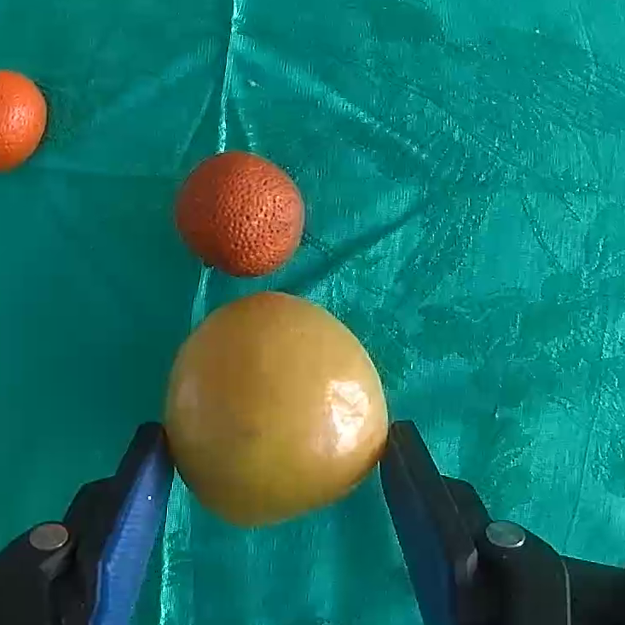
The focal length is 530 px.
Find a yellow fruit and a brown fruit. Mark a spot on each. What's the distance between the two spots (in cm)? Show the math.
Yellow fruit: pixel (274, 420), depth ≈ 9.7 cm
Brown fruit: pixel (240, 212), depth ≈ 11.4 cm
Difference in the image plane ≈ 4.2 cm
Depth difference = 11.4 - 9.7 = 1.7 cm
Straight-line distance = sqrt(difference in the image plane^2 + depth difference^2) = sqrt(4.2^2 + 1.7^2) = 4.5 cm
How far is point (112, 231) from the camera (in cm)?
15.0
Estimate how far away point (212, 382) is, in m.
0.100
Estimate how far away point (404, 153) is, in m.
0.136
